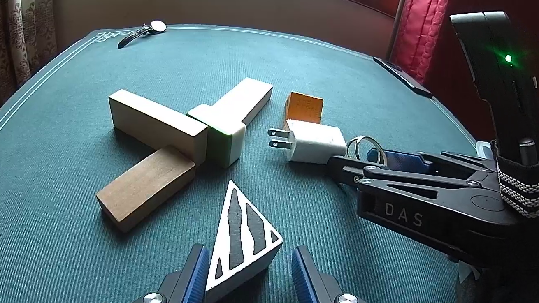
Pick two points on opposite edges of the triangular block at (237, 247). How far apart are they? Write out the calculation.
Actual size ~ 2.8 cm
Edge pixels: (214, 242), (275, 255)
Size in the image = sqrt((275 - 214)**2 + (255 - 242)**2) = 62 px
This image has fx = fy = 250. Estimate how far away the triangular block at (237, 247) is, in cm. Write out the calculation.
Depth = focal length * actual size / size in the image = 250 * 2.8 / 62 = 11.3 cm
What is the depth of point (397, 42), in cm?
54.3
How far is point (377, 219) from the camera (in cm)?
10.8
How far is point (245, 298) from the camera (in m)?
0.117
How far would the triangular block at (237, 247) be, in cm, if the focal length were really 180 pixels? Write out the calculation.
Depth = focal length * actual size / size in the image = 180 * 2.8 / 62 = 8.1 cm
